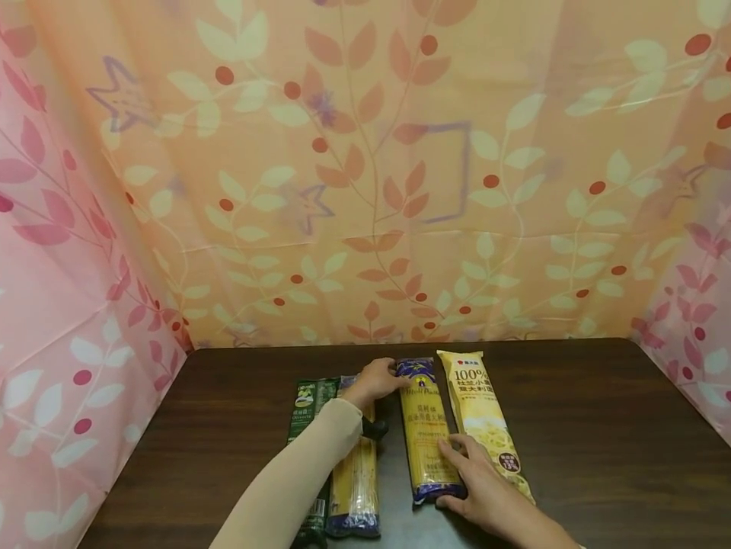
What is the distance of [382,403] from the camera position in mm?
674

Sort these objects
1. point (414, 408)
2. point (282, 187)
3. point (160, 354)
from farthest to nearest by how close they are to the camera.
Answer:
point (160, 354) > point (414, 408) > point (282, 187)

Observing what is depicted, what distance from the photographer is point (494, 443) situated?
1.899ft

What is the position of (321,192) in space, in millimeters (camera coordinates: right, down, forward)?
(-74, -152, 592)

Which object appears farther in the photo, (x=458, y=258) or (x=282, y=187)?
(x=458, y=258)

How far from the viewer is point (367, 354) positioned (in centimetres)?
92.1

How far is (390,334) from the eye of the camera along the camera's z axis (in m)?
0.81

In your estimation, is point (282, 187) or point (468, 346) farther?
point (468, 346)

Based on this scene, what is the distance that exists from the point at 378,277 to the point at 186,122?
0.43 meters

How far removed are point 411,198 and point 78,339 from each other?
22.07 inches

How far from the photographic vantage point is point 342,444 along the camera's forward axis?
0.50 meters

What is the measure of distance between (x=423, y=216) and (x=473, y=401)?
382mm

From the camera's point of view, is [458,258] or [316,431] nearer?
[316,431]

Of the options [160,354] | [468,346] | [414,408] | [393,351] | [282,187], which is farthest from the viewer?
[393,351]

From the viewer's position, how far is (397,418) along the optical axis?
651 mm

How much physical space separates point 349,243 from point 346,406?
1.016 feet

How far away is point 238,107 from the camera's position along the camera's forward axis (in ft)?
1.66

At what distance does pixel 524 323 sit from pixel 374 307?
0.33m

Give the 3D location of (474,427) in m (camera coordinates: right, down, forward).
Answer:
(0.184, 0.286, 0.604)

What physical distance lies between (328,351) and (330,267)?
309 mm

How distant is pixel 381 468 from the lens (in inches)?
23.69

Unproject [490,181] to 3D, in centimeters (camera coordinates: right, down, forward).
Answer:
(20.0, -16.6, 57.6)

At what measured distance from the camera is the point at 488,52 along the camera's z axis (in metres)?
0.47
